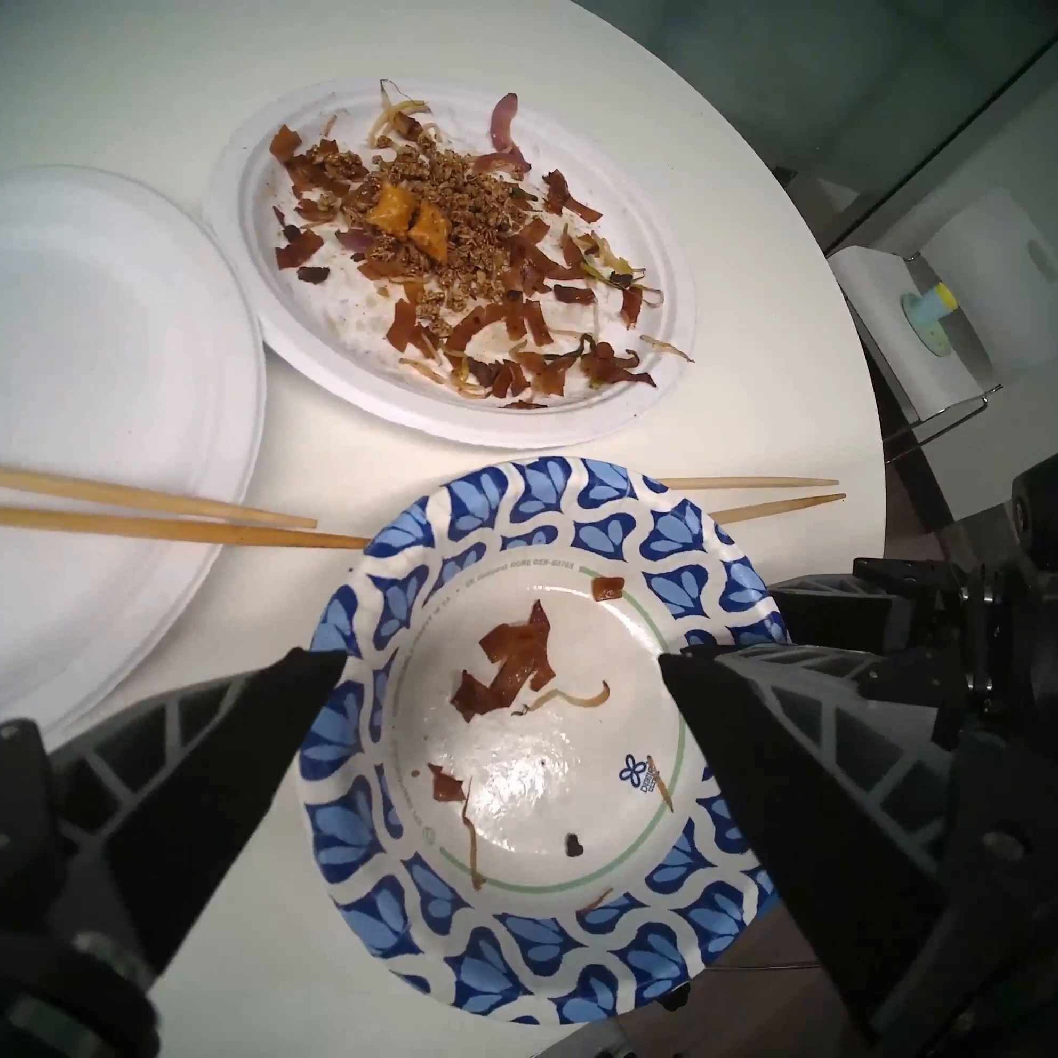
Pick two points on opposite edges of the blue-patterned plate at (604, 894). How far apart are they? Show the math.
Actual span ≈ 17.6 cm
Edges: (525, 1021), (553, 457)
Span in pixels = √((553 − 525)² + (1021 − 457)²) = 565 px
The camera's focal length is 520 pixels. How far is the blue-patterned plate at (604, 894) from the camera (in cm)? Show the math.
Distance from the camera = focal length × actual span / span in pixels = 520 × 17.6 / 565 = 16.2 cm
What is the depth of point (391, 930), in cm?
12.4
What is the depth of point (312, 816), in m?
0.13
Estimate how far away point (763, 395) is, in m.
0.31
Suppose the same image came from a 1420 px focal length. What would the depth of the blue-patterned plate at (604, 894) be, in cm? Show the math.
Distance from the camera = focal length × actual span / span in pixels = 1420 × 17.6 / 565 = 44.2 cm
